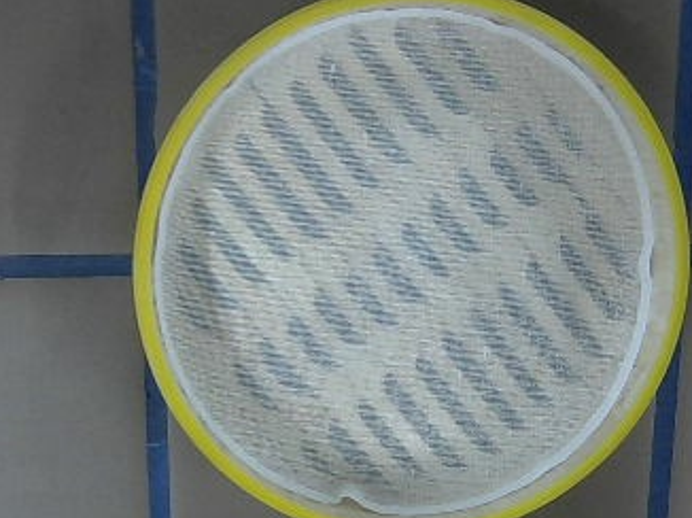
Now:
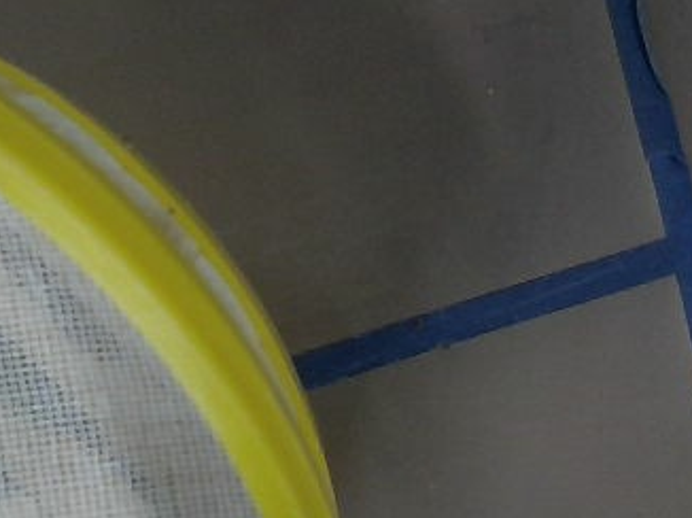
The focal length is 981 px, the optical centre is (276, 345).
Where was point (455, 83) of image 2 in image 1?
[34, 133]
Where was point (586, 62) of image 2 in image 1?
[110, 142]
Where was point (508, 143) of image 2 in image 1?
[57, 174]
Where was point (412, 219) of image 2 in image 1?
out of view
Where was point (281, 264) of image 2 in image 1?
out of view
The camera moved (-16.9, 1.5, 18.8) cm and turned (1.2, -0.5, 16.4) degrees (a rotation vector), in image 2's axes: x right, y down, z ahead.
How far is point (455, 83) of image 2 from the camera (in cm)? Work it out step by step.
Same point in image 1: (34, 133)
Lens distortion: small
Without the rotation = (34, 133) rotated by (-1.2, 0.5, -16.4) degrees = (-3, 230)
Shift in x = -3 - 455 = -458 px
Pixels from centre = -3 - 276 = -279 px
Depth = (focal length × move right - pixels from centre × move ahead) / shift = (981 × (-16.9) - (-279) × 18.8) / (-458) = (-16578.9 - (-5245.2)) / (-458) = -11333.7 / (-458) = 24.7 cm
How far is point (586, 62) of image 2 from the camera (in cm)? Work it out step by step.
Same point in image 1: (110, 142)
Lens distortion: small
Without the rotation = (110, 142) rotated by (-1.2, 0.5, -16.4) degrees = (72, 217)
Shift in x = 72 - 586 = -514 px
Pixels from centre = 72 - 276 = -204 px
Depth = (focal length × move right - pixels from centre × move ahead) / shift = (981 × (-16.9) - (-204) × 18.8) / (-514) = (-16578.9 - (-3835.2)) / (-514) = -12743.7 / (-514) = 24.8 cm
